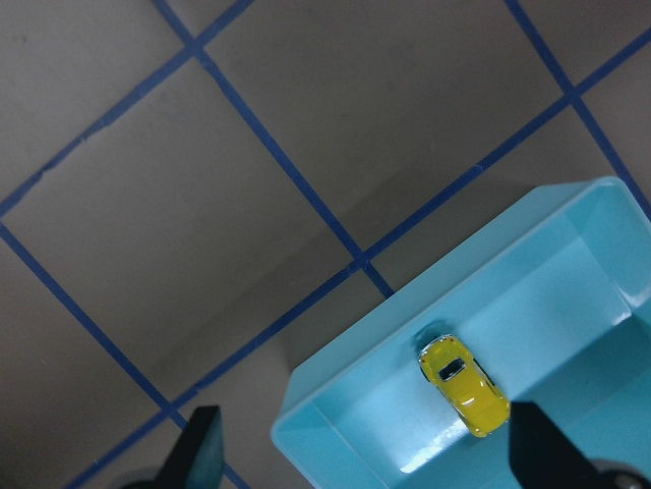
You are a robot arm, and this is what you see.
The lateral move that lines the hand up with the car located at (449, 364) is 9.7 centimeters to the right.
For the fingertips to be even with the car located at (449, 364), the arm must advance 26.1 centimeters.
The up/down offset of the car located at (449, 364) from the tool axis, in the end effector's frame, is 7.5 centimeters down.
